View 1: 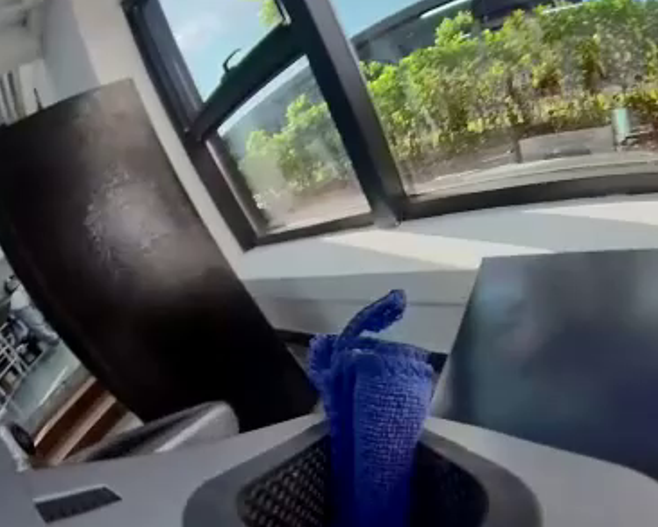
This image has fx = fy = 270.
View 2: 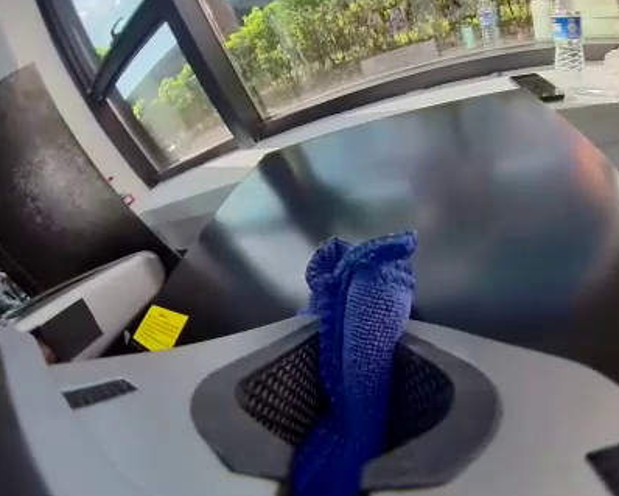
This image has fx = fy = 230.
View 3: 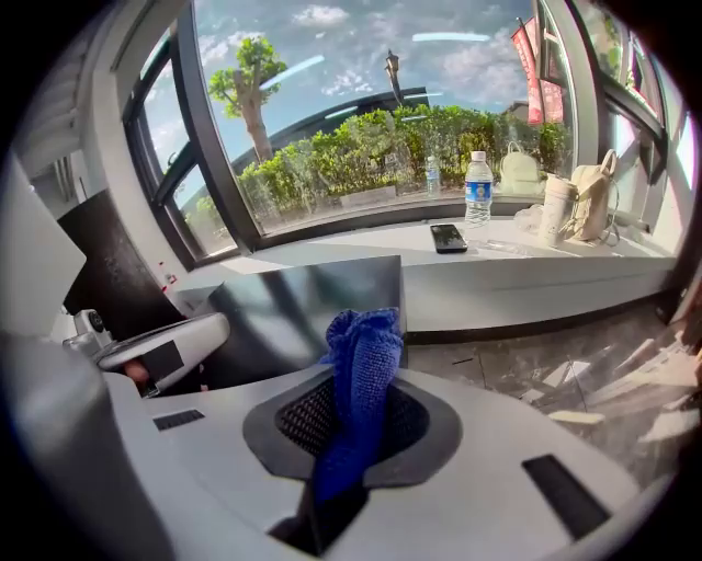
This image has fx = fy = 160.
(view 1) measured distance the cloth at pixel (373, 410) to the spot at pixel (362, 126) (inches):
30.8
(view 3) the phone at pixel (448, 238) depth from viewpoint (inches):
16.4
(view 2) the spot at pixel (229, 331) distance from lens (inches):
7.0
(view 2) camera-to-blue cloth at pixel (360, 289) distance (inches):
3.1
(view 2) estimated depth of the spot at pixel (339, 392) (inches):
3.4
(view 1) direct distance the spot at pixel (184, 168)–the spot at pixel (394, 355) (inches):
58.9
